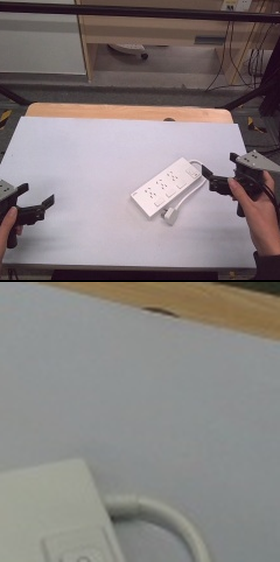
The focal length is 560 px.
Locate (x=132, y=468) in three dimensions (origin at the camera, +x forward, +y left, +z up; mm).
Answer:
(312, 5, -25)

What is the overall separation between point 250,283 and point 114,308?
52.89 inches

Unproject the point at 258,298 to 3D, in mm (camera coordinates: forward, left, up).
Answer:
(490, -99, 106)

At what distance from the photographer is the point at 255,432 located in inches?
13.45

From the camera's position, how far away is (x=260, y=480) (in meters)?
0.314

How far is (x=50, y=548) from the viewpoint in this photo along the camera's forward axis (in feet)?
0.792

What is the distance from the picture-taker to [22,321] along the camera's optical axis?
407mm

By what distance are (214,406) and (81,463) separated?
10.9 centimetres

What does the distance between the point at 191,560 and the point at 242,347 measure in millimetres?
181

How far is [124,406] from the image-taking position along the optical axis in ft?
1.141

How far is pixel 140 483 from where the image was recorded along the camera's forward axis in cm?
30.5

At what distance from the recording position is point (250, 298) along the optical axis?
490mm

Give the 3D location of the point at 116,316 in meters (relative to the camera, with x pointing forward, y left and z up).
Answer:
(0.420, 0.018, 0.080)

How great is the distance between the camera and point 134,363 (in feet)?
1.252

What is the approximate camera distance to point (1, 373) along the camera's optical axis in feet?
1.184

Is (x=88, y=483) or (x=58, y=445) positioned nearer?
(x=88, y=483)

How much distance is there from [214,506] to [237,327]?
0.200 m

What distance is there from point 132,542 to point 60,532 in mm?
44

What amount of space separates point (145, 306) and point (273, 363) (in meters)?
0.127
